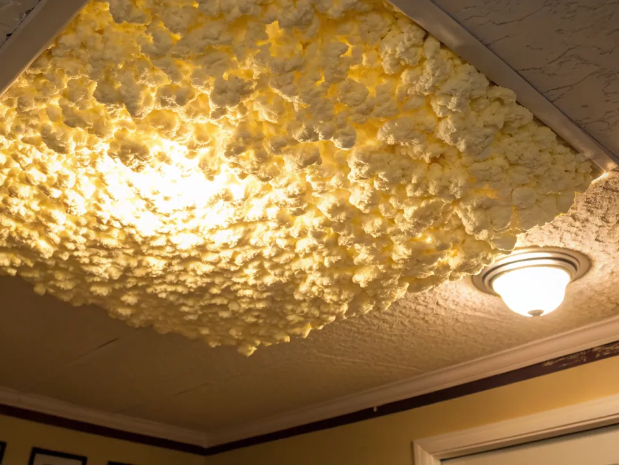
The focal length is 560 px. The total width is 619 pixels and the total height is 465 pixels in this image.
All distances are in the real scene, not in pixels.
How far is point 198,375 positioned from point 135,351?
0.42 meters

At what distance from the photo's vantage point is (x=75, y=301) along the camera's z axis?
1.98 m

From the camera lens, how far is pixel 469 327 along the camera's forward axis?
247cm

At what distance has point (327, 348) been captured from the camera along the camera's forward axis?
2668mm

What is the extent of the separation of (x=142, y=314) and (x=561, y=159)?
1501mm

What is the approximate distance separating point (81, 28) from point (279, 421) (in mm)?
3022

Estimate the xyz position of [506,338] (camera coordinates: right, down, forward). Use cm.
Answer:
(89, 48, 257)

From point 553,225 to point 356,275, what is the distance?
0.64 m

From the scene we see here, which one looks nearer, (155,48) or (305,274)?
(155,48)

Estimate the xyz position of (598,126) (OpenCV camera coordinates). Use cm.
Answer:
(71, -26, 139)

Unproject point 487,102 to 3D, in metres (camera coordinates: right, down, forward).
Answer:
(0.40, -0.29, 1.26)

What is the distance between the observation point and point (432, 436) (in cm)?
286

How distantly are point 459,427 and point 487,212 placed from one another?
5.65 ft

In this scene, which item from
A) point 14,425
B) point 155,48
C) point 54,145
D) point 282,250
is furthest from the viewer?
point 14,425

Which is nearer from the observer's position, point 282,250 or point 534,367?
point 282,250

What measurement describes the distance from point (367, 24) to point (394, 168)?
14.4 inches

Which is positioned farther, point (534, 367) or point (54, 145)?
point (534, 367)

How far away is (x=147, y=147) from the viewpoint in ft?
4.42

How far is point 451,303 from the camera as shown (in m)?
2.25

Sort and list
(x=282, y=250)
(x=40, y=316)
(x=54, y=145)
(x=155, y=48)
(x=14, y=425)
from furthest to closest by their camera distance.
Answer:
1. (x=14, y=425)
2. (x=40, y=316)
3. (x=282, y=250)
4. (x=54, y=145)
5. (x=155, y=48)

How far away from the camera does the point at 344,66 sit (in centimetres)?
114

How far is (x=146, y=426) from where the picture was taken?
12.4 feet

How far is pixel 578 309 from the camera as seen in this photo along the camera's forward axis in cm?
231
